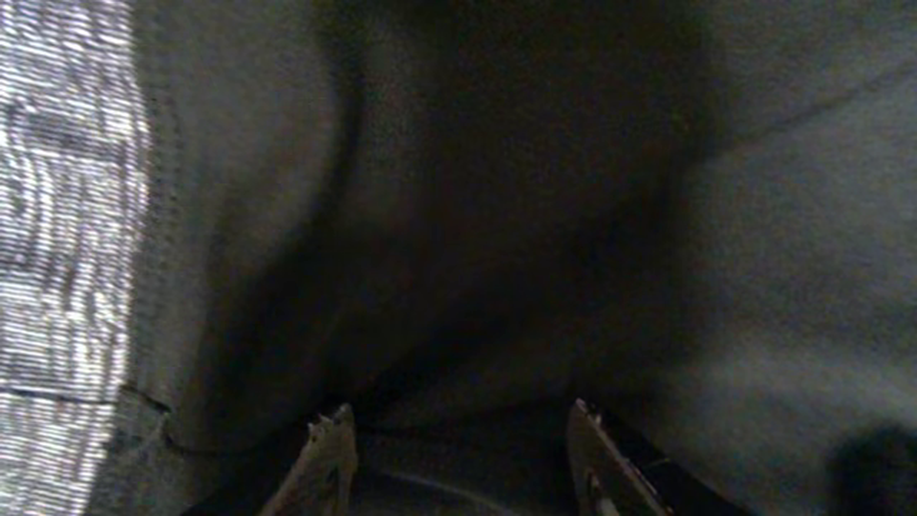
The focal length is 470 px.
What is the projected distance from the fingertips to the grey ribbed waistband at column 65, row 215 along the approach direction?
0.5 in.

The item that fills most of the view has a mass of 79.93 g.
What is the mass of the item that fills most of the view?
Its mass is 79.93 g.

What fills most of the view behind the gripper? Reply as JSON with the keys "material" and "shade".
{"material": "fabric", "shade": "dark"}

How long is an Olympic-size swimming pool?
An Olympic-size swimming pool is 50 metres long.

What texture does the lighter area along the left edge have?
It has a ribbed, knitted texture with fine lines.

In this wrist-cam shot, is the grey ribbed waistband at column 65, row 215 on the left or the right side of the fingers?
Left.

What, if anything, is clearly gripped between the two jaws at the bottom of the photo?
Nothing clearly gripped

